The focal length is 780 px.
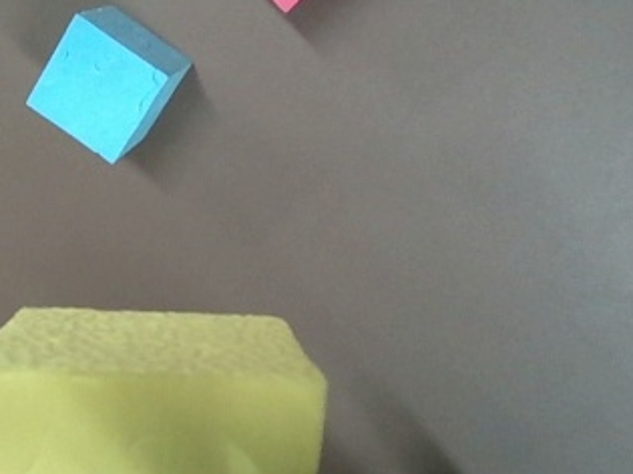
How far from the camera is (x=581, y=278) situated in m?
0.49

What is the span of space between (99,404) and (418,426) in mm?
433

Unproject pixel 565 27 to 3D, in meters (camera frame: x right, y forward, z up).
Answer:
(0.132, 0.440, 0.113)

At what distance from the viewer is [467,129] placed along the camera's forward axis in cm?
46.2

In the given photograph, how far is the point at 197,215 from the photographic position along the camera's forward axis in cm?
48.9

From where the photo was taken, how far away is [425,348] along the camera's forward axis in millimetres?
511

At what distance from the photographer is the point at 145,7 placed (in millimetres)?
446

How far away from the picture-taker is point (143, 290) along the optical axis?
508 mm

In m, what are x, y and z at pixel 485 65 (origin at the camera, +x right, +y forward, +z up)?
(0.092, 0.449, 0.096)

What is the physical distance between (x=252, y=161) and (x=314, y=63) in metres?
0.07

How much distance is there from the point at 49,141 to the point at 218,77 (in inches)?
4.64

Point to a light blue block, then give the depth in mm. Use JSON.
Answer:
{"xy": [109, 85], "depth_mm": 400}

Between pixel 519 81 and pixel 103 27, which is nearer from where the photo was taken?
pixel 103 27

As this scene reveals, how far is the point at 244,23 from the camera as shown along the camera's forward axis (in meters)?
0.45

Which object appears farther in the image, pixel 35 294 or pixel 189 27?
pixel 35 294

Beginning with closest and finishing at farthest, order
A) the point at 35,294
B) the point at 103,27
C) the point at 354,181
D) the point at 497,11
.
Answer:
the point at 103,27 → the point at 497,11 → the point at 354,181 → the point at 35,294

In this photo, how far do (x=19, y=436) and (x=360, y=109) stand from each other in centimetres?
36.6

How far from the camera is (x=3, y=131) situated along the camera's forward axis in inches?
18.75
